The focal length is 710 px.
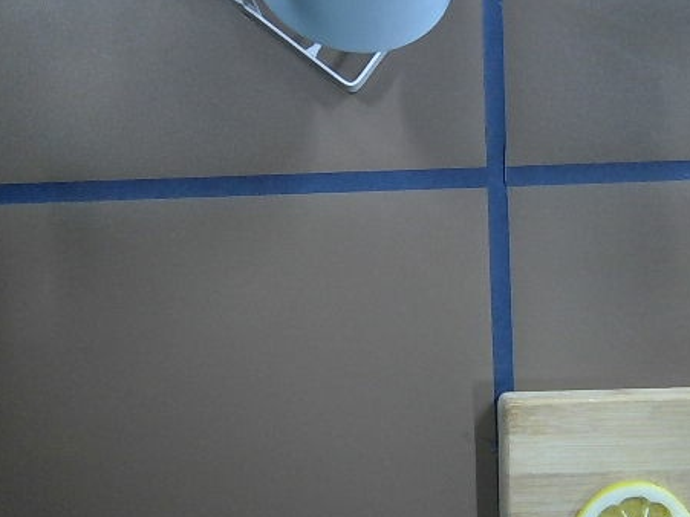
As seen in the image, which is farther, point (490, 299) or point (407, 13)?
point (490, 299)

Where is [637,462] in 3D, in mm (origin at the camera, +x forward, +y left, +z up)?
(329, -138, -97)

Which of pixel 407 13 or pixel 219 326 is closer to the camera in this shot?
pixel 407 13

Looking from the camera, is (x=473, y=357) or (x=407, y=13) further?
(x=473, y=357)

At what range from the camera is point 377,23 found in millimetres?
243

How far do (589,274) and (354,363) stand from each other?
4.86 inches

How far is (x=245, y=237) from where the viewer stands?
0.351m

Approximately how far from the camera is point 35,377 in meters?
0.355

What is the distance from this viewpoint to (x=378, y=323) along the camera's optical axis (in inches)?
13.70

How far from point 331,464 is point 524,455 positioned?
9.3cm

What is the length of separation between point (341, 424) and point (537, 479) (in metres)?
0.097

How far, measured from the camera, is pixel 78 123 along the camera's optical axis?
355mm

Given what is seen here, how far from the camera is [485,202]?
13.62 inches

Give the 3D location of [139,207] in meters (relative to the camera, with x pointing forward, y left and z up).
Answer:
(0.353, 0.100, 0.025)

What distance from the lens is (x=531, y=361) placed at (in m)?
0.345

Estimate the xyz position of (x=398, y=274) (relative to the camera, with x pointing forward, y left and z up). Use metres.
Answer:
(0.348, -0.026, -0.008)

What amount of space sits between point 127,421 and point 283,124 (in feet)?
0.538

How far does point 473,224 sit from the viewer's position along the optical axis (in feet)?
1.136

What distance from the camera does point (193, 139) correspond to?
35.2 centimetres

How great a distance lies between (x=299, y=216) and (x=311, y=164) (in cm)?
2.6

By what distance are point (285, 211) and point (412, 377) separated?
102 mm
